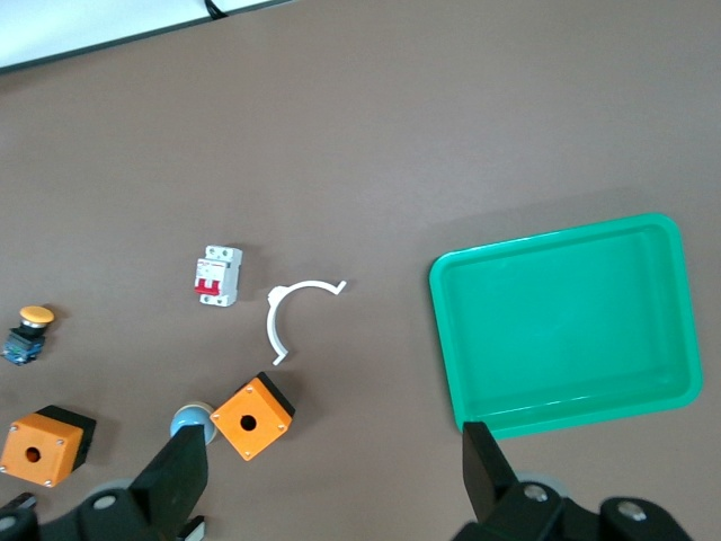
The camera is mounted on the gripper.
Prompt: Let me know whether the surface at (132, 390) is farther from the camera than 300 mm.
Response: yes

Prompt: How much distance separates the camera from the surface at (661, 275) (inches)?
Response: ~23.1 in

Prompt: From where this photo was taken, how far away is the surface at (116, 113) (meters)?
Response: ~0.611 m

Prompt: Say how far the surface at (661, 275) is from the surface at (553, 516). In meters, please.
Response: ~0.614 m

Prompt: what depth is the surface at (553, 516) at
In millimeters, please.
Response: ~96 mm

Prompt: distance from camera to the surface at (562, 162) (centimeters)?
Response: ~59.2 cm

